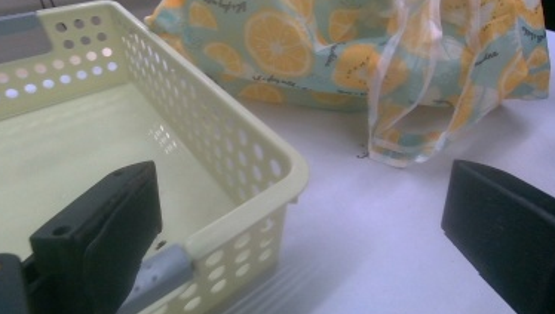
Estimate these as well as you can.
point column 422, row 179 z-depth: 26 cm
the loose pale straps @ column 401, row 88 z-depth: 24 cm
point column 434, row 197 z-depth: 24 cm
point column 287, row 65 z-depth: 26 cm
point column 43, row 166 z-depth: 25 cm
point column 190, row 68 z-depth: 21 cm
